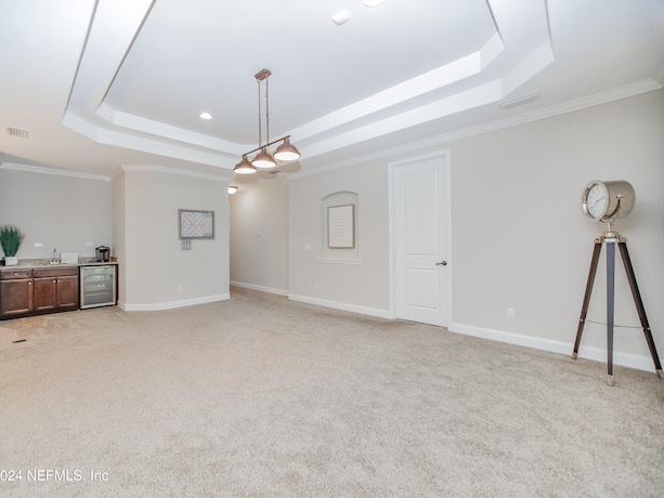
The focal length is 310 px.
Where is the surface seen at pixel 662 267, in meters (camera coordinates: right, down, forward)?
(2.95, 0.17, 2.81)

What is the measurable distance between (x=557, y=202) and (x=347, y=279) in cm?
319

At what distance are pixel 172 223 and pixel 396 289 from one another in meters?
4.27

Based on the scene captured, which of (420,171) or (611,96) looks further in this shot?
(420,171)

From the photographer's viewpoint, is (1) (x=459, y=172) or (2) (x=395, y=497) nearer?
(2) (x=395, y=497)

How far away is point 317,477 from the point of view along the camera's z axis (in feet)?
5.17

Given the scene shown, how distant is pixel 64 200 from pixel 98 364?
443cm

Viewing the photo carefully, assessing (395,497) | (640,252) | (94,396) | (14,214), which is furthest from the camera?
(14,214)

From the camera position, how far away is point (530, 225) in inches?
138

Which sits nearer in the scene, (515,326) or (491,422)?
(491,422)

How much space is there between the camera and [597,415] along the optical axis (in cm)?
215

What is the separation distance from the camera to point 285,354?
10.9 feet

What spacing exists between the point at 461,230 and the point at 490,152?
99 cm

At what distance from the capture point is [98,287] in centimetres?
569

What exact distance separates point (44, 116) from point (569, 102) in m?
5.54

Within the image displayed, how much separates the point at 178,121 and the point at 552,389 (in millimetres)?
5383

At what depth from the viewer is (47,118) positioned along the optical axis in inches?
132

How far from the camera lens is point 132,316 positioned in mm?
5029

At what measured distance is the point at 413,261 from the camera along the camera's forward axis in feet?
15.2

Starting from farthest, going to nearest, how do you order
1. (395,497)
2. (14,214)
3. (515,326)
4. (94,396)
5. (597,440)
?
(14,214), (515,326), (94,396), (597,440), (395,497)

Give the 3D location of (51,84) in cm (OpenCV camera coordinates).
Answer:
(-248, -145, 269)

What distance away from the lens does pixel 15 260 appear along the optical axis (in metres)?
5.12

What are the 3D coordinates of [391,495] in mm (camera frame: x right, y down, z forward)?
(282, 1171, 1474)
